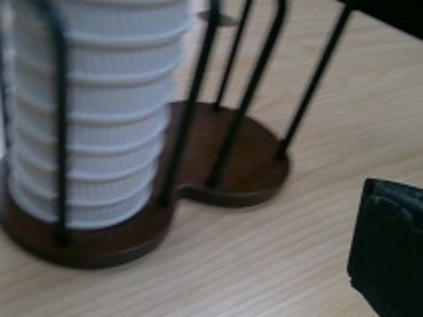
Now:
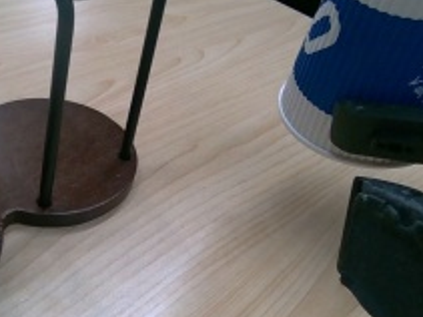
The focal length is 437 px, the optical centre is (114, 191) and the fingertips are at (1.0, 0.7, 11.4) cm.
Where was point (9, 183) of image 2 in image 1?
[185, 162]
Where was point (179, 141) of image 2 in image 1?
[326, 154]
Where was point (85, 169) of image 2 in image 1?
[244, 162]
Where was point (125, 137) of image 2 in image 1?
[284, 140]
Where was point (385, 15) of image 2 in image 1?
out of view
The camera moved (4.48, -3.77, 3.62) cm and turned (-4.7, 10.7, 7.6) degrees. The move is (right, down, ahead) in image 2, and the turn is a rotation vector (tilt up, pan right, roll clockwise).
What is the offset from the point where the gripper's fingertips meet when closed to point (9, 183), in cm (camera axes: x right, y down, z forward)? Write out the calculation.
Same point in image 1: (185, 162)
Lens distortion: small
Corrected for the turn = (185, 162) rotated by (4.7, -10.7, -7.6) degrees = (96, 123)
Disparity in x = 96 − 9 = 87 px
Pixels from centre = 96 − 114 = -18 px
Depth = (focal length × move right − pixels from centre × move ahead) ÷ disparity = (437 × 4.48 − (-18) × 3.62) ÷ 87 = (1957.76 − (-65.16)) ÷ 87 = 2022.92 ÷ 87 = 23.3 cm
Right of the camera = (x − centre x) × depth ÷ focal length = (9 − 114) × 23.3 ÷ 437 = -5.6 cm
Down from the camera = (y − centre y) × depth ÷ focal length = (183 − 191) × 23.3 ÷ 437 = -0.4 cm
Offset = (right, down, depth) − fingertips = (-5.6, -0.4, 23.3) − (1.0, 0.7, 11.4) = (-6.6, -1.1, 11.9) cm
Would the fingertips close on that exact spot? no
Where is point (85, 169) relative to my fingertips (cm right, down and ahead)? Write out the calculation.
Same point in image 1: (244, 162)
Lens distortion: small
Corrected for the turn = (244, 162) rotated by (4.7, -10.7, -7.6) degrees = (153, 116)
Disparity in x = 153 − 85 = 68 px
Pixels from centre = 153 − 114 = 39 px
Depth = (focal length × move right − pixels from centre × move ahead) ÷ disparity = (437 × 4.48 − 39 × 3.62) ÷ 68 = (1957.76 − 141.18) ÷ 68 = 1816.58 ÷ 68 = 26.7 cm
Right of the camera = (x − centre x) × depth ÷ focal length = (85 − 114) × 26.7 ÷ 437 = -1.8 cm
Down from the camera = (y − centre y) × depth ÷ focal length = (169 − 191) × 26.7 ÷ 437 = -1.3 cm
Offset = (right, down, depth) − fingertips = (-1.8, -1.3, 26.7) − (1.0, 0.7, 11.4) = (-2.8, -2.0, 15.3) cm
Would the fingertips close on that exact spot? no
